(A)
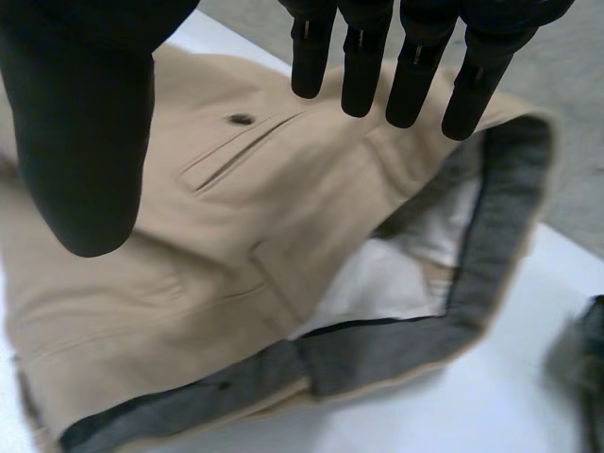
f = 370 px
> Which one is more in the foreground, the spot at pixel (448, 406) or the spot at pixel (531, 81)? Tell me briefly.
The nearer one is the spot at pixel (448, 406).
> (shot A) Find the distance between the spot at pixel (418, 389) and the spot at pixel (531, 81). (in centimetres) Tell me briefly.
Roughly 51.1 centimeters in a straight line.
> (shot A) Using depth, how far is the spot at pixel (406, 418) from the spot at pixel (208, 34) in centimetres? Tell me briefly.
Around 71.2 centimeters.
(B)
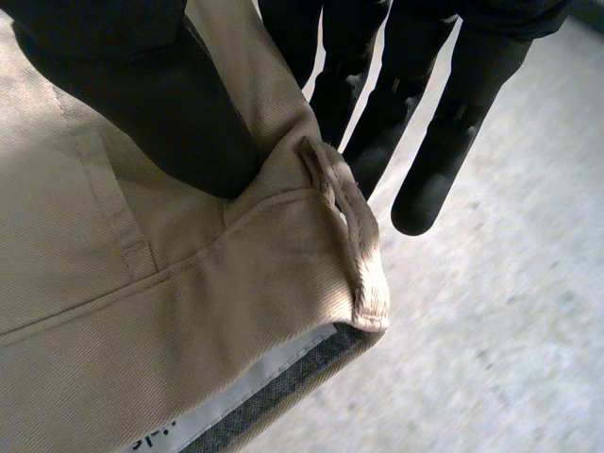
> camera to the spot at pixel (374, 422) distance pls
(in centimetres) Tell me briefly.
That's 64.2 centimeters.
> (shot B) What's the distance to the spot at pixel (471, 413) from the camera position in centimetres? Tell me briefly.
Approximately 65.5 centimeters.
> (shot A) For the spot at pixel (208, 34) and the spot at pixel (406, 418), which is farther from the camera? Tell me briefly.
The spot at pixel (208, 34), by depth.
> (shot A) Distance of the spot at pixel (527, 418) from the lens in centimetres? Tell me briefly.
It's roughly 25.9 centimeters from the lens.
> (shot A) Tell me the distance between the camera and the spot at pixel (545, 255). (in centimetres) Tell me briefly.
Maybe 49.6 centimeters.
